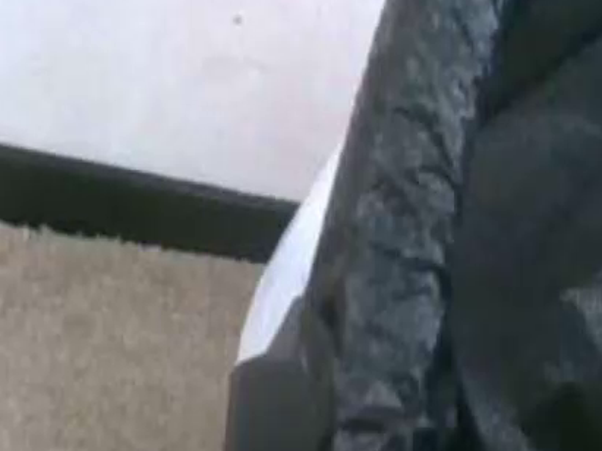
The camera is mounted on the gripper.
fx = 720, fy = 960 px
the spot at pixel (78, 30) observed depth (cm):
49.3
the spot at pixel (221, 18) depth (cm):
50.1
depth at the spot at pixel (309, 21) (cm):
50.7
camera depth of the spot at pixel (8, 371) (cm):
48.5
